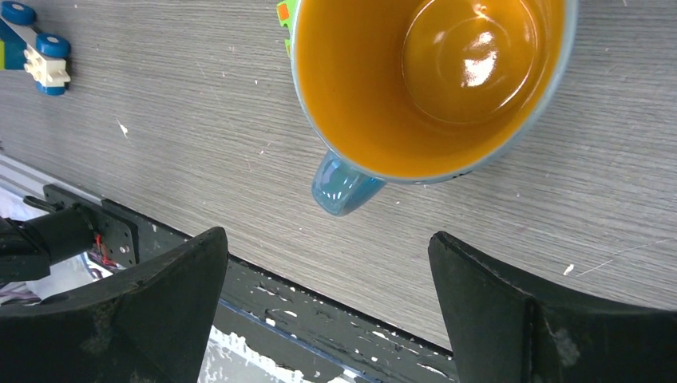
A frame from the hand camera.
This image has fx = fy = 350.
Depth reading at pixel (97, 253), in inches? 18.9 inches, roughly.
Estimate the distance that separates pixel (450, 42) and pixel (151, 302). (in inches) I'd say 7.5 inches.
Let me know the depth of pixel (151, 302). (in inches) About 3.4 inches from the camera.
From the camera's point of view, is pixel (450, 42) or pixel (19, 116) farther away? Pixel (19, 116), I'd say.
